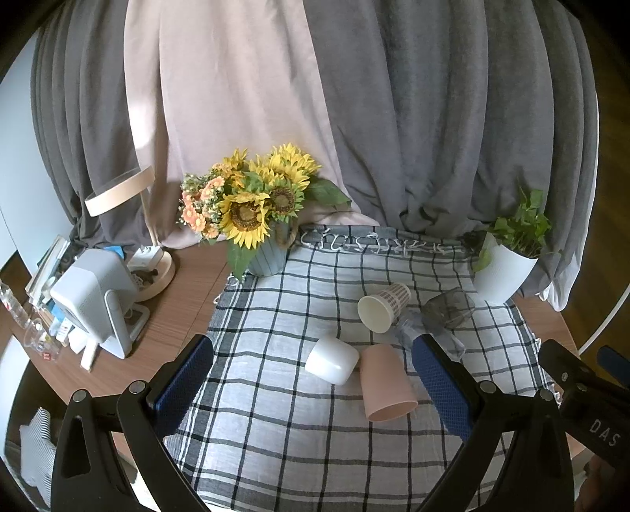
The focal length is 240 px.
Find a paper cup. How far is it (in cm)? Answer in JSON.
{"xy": [379, 308], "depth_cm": 39.9}
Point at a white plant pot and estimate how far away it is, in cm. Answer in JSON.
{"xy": [497, 281], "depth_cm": 41.4}
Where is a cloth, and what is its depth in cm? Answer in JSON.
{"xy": [267, 436], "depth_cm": 28.4}
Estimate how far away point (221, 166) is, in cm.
37.4
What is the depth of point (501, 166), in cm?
39.6
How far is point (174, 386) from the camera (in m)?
0.071
